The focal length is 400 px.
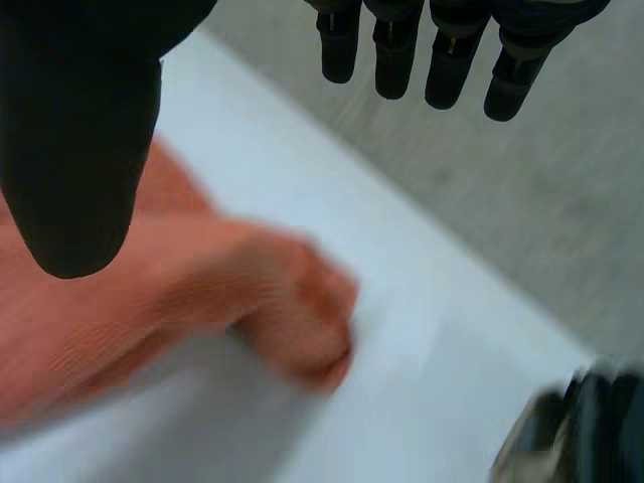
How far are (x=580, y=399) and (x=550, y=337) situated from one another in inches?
11.45

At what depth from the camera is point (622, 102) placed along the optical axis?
51.6cm

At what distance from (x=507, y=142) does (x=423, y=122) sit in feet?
0.440

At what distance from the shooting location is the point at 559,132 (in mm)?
559

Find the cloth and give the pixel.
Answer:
[293,303]

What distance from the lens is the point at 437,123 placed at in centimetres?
63.8

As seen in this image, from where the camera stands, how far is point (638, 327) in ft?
1.881

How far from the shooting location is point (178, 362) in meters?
0.252

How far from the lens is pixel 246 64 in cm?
78.8

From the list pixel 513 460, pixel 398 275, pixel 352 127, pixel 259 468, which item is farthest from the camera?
pixel 352 127

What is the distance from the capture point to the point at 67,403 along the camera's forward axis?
0.666 feet

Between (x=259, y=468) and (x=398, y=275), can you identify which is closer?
(x=259, y=468)

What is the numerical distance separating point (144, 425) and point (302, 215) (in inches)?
11.54

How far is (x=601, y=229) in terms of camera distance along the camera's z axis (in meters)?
0.565

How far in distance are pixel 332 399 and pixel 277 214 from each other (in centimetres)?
21.3

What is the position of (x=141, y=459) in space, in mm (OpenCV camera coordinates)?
(-91, 114, 202)

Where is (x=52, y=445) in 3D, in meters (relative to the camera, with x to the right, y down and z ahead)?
(-0.127, 0.099, 0.187)

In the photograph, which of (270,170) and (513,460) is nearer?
(513,460)
